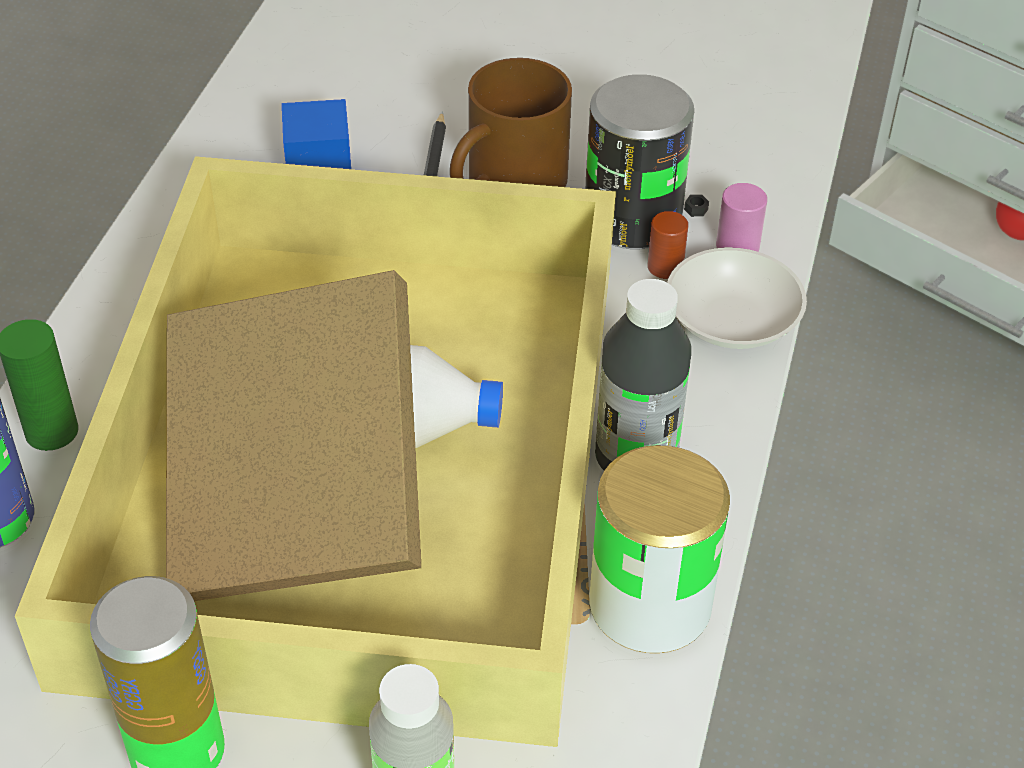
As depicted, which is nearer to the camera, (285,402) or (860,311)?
(285,402)

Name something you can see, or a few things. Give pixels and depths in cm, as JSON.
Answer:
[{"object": "mug", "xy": [512, 137], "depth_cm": 119.9}, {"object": "box", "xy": [291, 439], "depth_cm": 97.7}]

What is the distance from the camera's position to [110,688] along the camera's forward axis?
84.4 cm

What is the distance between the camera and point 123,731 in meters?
0.874

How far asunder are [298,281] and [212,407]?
0.207 m

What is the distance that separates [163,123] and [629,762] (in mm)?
2023

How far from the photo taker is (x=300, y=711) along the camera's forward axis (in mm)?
933

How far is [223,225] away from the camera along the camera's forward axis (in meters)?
1.196

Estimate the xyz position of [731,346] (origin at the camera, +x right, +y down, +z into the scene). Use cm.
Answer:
(15.0, -2.6, 112.3)

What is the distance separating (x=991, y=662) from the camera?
6.618 feet

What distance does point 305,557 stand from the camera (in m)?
0.951

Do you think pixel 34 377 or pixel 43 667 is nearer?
pixel 43 667

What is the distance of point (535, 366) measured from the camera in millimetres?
1131

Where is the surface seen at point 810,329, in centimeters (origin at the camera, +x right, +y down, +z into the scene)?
(43.9, -8.0, 241.3)

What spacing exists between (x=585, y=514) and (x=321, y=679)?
0.221 metres

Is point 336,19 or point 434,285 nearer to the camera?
point 434,285

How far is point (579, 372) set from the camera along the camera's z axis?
40.45 inches

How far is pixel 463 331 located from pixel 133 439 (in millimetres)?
246
